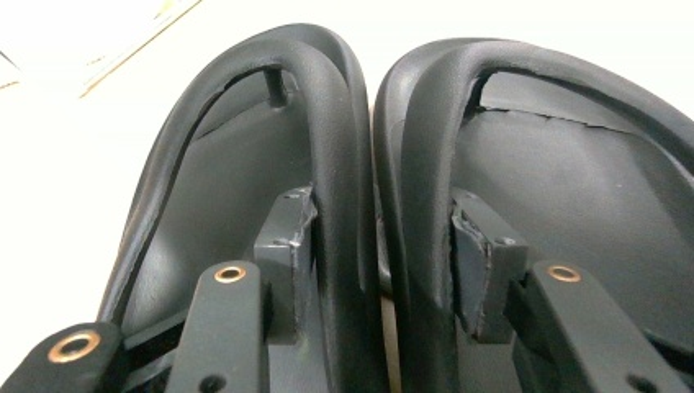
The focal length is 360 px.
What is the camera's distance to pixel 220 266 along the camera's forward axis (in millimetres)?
73

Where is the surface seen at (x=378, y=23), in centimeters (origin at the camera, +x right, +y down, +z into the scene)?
(2.4, -12.4, 25.4)

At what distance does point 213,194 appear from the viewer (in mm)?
175

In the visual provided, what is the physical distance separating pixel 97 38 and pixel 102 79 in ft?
0.252

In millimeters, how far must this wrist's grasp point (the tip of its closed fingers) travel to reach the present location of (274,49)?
77

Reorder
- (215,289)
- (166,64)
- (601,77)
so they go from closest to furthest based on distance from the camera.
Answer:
(215,289)
(601,77)
(166,64)

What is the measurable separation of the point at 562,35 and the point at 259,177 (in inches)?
7.89

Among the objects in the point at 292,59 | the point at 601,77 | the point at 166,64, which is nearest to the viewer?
the point at 292,59

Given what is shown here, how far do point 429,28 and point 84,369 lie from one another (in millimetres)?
254

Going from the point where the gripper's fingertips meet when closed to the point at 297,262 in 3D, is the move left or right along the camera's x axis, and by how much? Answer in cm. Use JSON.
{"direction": "left", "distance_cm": 1.9}

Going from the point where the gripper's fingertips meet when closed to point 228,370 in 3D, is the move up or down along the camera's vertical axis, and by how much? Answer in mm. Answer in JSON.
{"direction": "down", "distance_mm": 18}

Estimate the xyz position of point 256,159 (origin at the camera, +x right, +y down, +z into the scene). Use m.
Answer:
(-0.045, -0.018, 0.179)

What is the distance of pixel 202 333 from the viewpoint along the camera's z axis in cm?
5.6

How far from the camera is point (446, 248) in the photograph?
0.291 feet

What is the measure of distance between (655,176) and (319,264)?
16.7cm

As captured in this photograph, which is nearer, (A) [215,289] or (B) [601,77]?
(A) [215,289]

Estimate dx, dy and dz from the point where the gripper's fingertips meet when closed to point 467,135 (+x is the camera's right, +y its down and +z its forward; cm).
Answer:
(5.1, -3.7, 6.3)

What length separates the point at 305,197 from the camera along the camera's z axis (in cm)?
9.5

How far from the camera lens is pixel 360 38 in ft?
0.818

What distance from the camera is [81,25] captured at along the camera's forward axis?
1.147ft

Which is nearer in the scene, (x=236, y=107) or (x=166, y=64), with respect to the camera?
(x=236, y=107)

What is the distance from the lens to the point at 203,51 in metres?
0.275

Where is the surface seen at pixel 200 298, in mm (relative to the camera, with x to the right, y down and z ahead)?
(-26, 18, 63)

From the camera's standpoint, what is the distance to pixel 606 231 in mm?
153

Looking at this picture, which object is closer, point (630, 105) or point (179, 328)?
point (179, 328)

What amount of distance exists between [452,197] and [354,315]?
0.040m

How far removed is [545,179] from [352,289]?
0.124m
